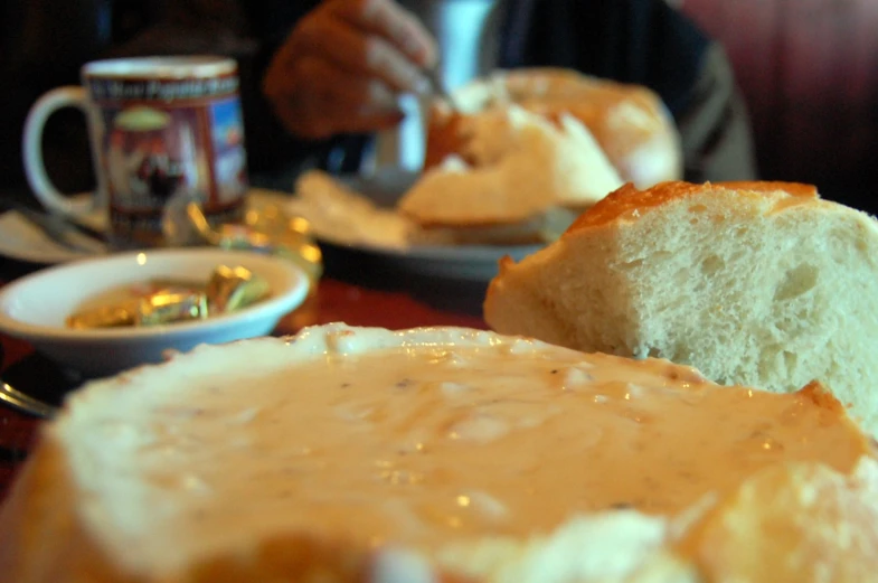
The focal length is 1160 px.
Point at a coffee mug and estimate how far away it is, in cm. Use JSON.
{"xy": [151, 143], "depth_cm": 56.3}
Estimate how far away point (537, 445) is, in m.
0.337
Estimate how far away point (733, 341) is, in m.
0.408
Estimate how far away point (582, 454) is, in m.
0.336
